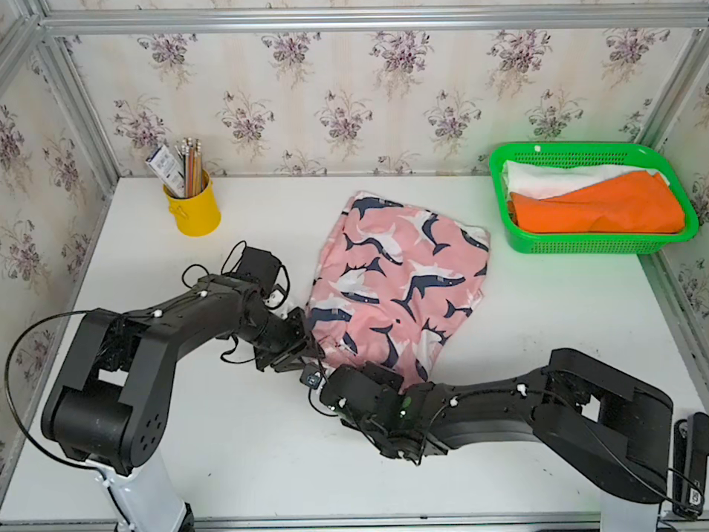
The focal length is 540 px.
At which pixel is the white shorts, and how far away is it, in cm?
(525, 183), 111.9 cm
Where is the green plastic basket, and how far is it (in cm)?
(525, 242), 102.8 cm
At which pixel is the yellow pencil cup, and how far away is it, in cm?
(198, 215), 106.2 cm
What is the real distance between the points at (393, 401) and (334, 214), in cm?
52.3
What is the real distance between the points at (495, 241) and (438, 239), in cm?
12.3
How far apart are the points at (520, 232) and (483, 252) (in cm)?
8.3
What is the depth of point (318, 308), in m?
0.973
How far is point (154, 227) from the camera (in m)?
1.135
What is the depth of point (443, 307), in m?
0.995
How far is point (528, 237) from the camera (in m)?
1.011
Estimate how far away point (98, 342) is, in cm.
50.1
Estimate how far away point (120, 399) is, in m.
0.483
